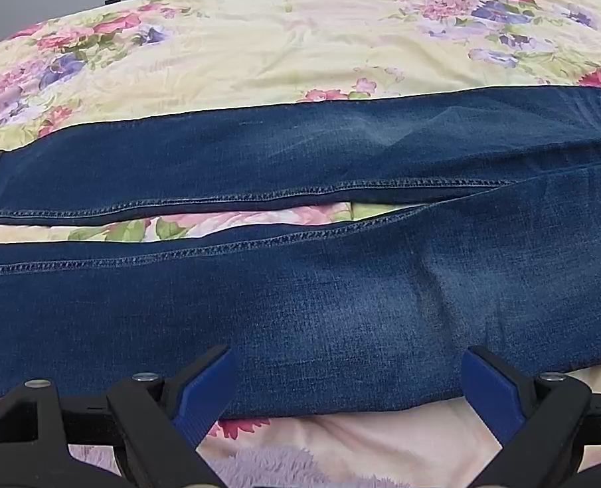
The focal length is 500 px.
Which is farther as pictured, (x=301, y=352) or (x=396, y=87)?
(x=396, y=87)

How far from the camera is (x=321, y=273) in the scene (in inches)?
14.92

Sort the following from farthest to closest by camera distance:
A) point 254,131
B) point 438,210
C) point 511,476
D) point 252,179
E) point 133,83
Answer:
point 133,83 → point 254,131 → point 252,179 → point 438,210 → point 511,476

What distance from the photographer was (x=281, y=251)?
0.397 meters

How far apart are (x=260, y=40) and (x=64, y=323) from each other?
55.5 centimetres

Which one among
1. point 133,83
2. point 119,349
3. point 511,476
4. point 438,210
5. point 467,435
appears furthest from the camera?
point 133,83

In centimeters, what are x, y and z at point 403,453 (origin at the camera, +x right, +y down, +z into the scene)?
(6.4, 13.5, 29.5)

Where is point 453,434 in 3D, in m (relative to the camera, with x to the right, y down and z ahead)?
(0.099, 0.127, 0.300)

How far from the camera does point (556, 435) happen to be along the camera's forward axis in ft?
0.234

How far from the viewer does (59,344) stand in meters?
0.348

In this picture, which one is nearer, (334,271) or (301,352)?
(301,352)

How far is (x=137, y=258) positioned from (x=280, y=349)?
0.152 meters

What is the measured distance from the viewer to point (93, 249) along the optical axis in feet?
1.376

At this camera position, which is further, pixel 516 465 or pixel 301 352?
pixel 301 352

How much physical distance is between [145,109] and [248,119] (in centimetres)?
15.2

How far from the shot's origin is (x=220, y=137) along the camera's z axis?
54.3 centimetres

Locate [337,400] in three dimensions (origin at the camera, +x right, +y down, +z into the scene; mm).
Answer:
(23, 102, 312)

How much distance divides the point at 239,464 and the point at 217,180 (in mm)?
294

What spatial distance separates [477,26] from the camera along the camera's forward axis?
0.726m

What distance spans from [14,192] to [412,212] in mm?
437

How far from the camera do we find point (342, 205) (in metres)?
0.452

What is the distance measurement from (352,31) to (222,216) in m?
0.455

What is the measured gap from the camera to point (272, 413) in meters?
0.312
